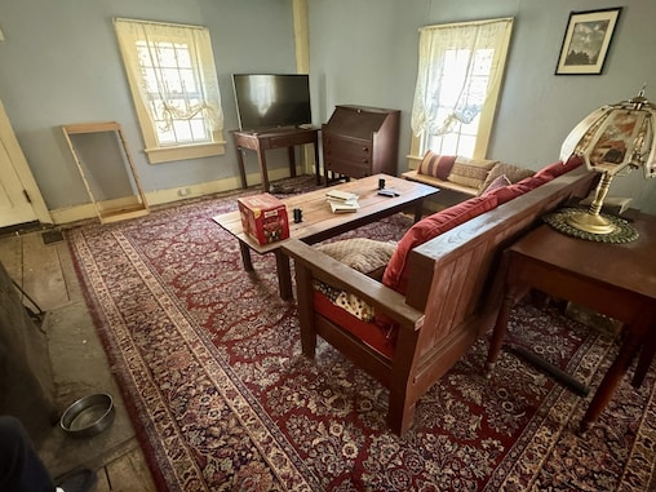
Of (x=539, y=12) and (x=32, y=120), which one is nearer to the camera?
(x=539, y=12)

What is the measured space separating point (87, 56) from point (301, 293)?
3.24 m

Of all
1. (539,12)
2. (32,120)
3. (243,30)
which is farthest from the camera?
(243,30)

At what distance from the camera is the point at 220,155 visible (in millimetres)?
4140

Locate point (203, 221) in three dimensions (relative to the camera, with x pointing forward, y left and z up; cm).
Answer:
(339, 124, 23)

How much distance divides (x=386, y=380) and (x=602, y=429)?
0.98 meters

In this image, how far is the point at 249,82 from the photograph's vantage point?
382 centimetres

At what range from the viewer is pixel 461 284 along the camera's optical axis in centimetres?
114

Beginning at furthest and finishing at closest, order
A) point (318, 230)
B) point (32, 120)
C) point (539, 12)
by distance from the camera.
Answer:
point (32, 120)
point (539, 12)
point (318, 230)

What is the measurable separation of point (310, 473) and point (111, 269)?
7.29 feet

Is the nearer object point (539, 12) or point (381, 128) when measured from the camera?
point (539, 12)

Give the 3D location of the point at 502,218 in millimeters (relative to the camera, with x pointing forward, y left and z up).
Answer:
(1119, -628, 95)

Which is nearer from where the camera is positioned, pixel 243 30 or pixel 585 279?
pixel 585 279

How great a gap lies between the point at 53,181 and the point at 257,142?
192cm

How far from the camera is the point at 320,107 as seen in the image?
15.0ft

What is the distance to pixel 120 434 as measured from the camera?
55.0 inches

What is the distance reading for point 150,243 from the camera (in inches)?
117

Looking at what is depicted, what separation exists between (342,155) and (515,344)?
9.11 feet

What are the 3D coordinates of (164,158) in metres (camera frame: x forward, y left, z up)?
(3.74, 1.76, 0.94)

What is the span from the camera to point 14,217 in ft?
10.3

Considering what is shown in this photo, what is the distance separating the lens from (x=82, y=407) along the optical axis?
4.85ft

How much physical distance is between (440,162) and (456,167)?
0.18 meters

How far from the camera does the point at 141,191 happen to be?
3.54m
